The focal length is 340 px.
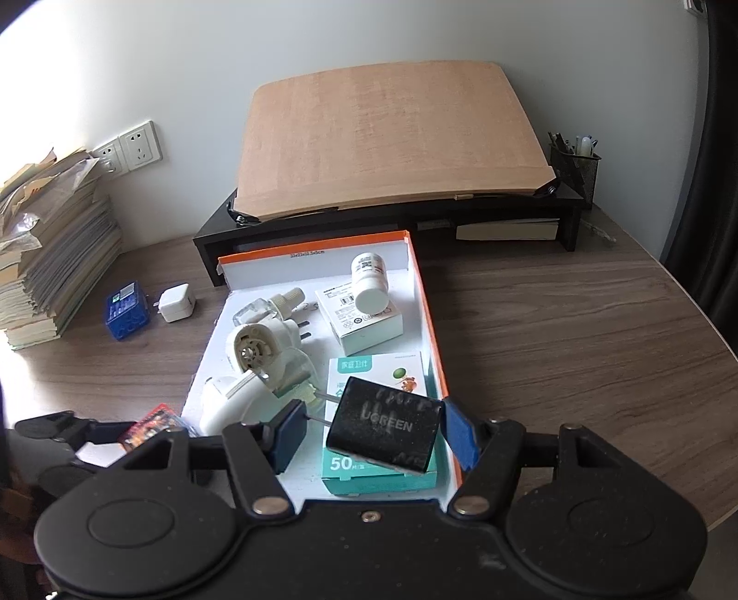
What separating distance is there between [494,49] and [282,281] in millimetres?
485

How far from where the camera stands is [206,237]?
377mm

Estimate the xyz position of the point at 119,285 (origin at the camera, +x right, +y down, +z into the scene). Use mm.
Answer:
(-447, -67, 489)

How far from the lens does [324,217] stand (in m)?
0.361

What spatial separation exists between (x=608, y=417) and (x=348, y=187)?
33.3cm

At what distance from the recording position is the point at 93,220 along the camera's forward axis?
491mm

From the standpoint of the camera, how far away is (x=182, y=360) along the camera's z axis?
1.068 feet

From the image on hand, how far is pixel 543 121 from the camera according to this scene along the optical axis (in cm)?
45.9

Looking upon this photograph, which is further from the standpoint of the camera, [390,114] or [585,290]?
[390,114]

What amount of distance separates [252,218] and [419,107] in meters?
0.258

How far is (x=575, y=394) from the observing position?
0.240 m

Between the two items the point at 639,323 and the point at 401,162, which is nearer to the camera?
the point at 639,323

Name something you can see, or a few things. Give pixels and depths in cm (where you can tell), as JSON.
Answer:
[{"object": "black UGREEN charger", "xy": [385, 427], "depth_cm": 12.6}, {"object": "tray", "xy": [410, 332], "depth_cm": 31.0}, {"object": "glass vial", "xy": [258, 309]}, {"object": "black monitor stand", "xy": [392, 222], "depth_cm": 39.5}, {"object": "white box", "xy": [365, 319], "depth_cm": 29.5}, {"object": "white bottle", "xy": [369, 282], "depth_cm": 28.4}]

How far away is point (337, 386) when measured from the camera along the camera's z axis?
9.36 inches

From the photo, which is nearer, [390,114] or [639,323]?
[639,323]

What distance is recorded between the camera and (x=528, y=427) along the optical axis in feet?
0.744

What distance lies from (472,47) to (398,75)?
13.7 cm

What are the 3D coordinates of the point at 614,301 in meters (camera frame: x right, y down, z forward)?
(0.268, -0.024, 0.312)
